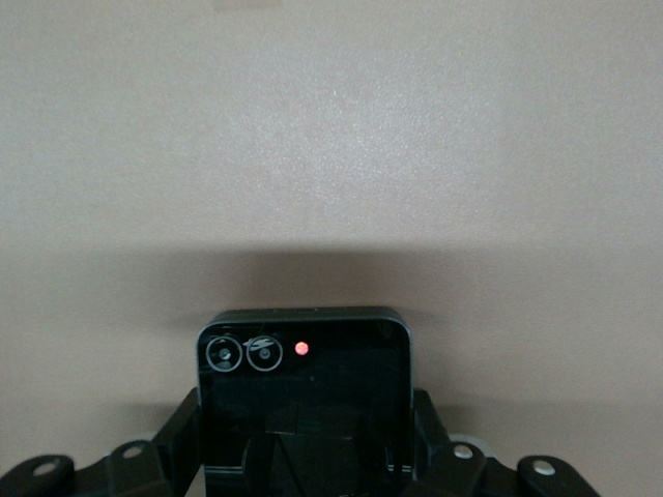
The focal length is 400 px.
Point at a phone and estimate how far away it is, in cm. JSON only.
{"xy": [305, 392], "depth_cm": 13.4}
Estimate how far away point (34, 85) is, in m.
0.13
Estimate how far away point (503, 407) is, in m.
0.15
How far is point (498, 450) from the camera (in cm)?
15.0
